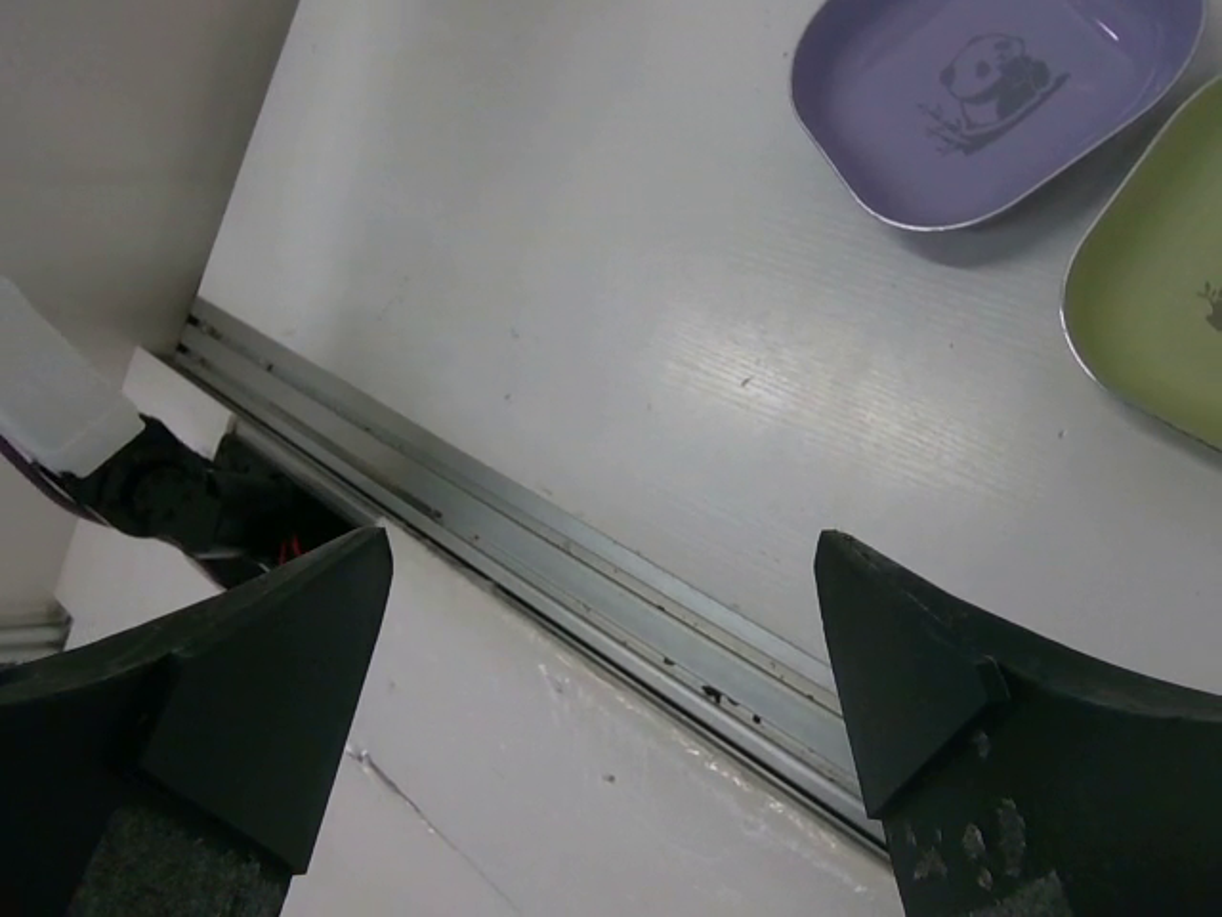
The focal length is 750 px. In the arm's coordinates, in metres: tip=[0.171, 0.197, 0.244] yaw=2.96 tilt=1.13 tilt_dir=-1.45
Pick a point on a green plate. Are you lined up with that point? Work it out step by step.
Green plate: pixel (1142, 285)
Going straight down, the gripper lands at: (890, 568)
Error right in the image ≈ 0.107 m
Error up in the image ≈ 0.111 m
Image right, in the arm's axes = (cos(yaw), sin(yaw)) = (cos(2.96), sin(2.96)) = (-0.984, 0.181)
Image up, in the arm's axes = (-sin(yaw), cos(yaw)) = (-0.181, -0.984)
Move = error right × image right + error up × image up = 0.107 × (-0.984, 0.181) + 0.111 × (-0.181, -0.984) = (-0.125, -0.090) m
Goal = tip + move = (0.171, 0.197) + (-0.125, -0.090) = (0.046, 0.107) m
Length of the move = √((-0.125)² + (-0.090)²) = 0.154 m
Lined up (within 0.02 m)? 0.154 ≥ 0.02, so no
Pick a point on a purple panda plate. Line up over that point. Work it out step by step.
Purple panda plate: pixel (944, 106)
Going straight down, the gripper lands at: (890, 568)
Error right in the image ≈ 0.039 m
Error up in the image ≈ 0.216 m
Image right, in the arm's axes = (cos(yaw), sin(yaw)) = (cos(2.96), sin(2.96)) = (-0.984, 0.181)
Image up, in the arm's axes = (-sin(yaw), cos(yaw)) = (-0.181, -0.984)
Move = error right × image right + error up × image up = 0.039 × (-0.984, 0.181) + 0.216 × (-0.181, -0.984) = (-0.077, -0.205) m
Goal = tip + move = (0.171, 0.197) + (-0.077, -0.205) = (0.094, -0.008) m
Length of the move = √((-0.077)² + (-0.205)²) = 0.219 m
Lined up already (within 0.02 m)? 0.219 ≥ 0.02, so no
